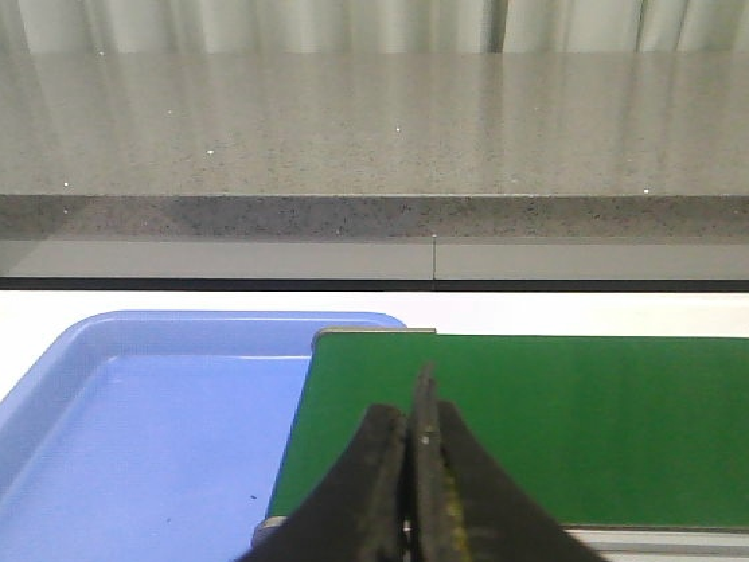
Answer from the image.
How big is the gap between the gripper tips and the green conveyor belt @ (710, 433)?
It measures 0.27 meters.
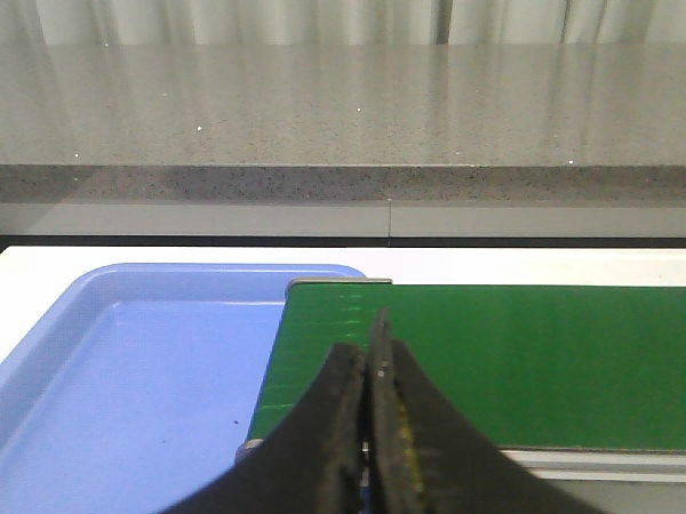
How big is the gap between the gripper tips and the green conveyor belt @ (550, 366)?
It measures 0.25 meters.
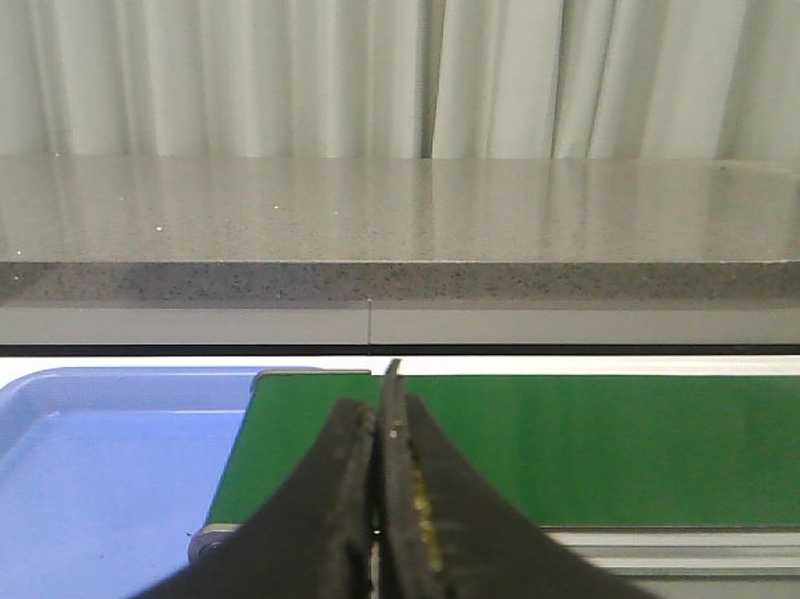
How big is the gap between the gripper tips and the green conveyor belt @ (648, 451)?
It measures 0.29 meters.
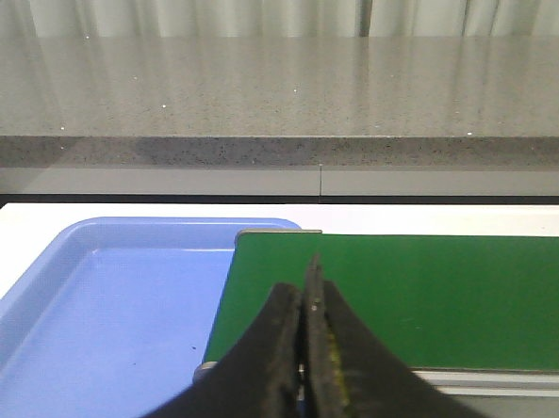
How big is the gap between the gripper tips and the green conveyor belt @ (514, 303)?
It measures 0.27 meters.
